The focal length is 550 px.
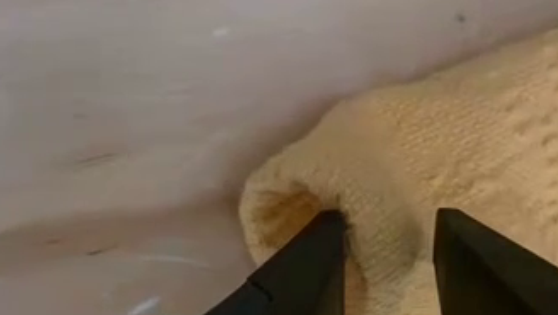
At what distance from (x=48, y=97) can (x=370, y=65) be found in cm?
7.9

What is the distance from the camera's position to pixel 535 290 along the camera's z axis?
6.8 cm

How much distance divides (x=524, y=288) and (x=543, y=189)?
8.7 centimetres

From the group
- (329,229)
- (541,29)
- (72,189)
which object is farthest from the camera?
(541,29)

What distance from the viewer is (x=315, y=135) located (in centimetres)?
12.7

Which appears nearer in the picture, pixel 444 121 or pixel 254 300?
pixel 254 300

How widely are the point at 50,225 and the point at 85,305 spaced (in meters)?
0.02

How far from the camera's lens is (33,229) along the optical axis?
120 mm

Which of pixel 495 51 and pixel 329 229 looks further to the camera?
pixel 495 51

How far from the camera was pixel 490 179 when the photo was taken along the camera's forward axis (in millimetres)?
138

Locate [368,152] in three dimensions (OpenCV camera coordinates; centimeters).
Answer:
(2.1, -0.1, 12.6)

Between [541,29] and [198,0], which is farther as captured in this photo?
[541,29]

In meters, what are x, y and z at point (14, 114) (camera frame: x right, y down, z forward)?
(-0.054, -0.009, 0.116)

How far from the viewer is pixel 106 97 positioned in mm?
123

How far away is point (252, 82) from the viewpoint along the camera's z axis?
0.14 m

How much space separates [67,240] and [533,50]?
0.418ft

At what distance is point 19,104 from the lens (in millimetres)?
117

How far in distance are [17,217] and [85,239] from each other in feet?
0.05

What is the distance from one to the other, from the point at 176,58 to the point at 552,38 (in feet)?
0.34

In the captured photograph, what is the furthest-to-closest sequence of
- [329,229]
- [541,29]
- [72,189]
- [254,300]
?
[541,29]
[72,189]
[329,229]
[254,300]

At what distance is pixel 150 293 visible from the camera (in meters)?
0.13

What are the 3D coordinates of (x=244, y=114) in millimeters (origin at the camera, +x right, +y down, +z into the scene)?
(-8, -10, 135)

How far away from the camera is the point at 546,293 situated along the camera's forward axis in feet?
0.22
